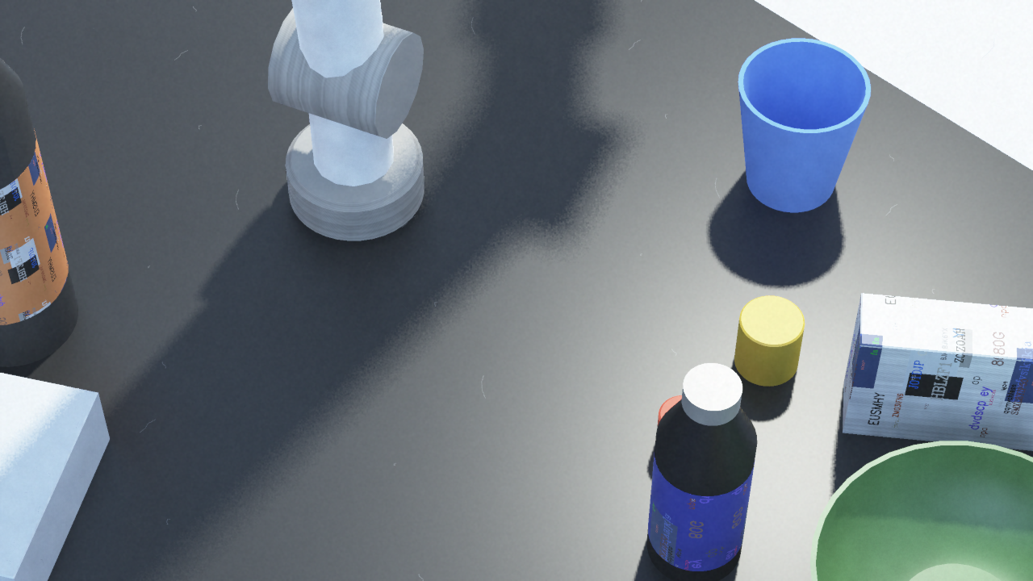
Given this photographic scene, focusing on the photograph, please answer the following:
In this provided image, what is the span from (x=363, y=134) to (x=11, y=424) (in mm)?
270

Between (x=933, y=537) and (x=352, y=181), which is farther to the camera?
(x=352, y=181)

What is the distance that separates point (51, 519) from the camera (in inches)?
46.91

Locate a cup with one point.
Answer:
(800,101)

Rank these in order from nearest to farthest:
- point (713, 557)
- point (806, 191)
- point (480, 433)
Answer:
point (713, 557)
point (480, 433)
point (806, 191)

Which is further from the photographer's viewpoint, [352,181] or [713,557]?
[352,181]

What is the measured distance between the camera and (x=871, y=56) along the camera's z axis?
2330mm

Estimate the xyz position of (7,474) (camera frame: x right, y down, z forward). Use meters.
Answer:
(-0.278, 0.101, 1.193)

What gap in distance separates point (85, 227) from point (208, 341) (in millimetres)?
123

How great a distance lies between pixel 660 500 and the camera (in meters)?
1.160

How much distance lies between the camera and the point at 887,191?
1.385m

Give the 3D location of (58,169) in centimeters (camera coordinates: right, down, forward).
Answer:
(-29.3, -7.8, 139.7)

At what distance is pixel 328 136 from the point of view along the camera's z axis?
131.2cm

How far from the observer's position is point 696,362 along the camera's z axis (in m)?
1.300

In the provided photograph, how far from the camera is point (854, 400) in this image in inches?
48.88

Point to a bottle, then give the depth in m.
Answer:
(701, 478), 1.123 m

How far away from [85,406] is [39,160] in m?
0.140

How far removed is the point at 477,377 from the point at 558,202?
0.147 m

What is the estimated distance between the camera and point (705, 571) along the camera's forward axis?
119.3 centimetres
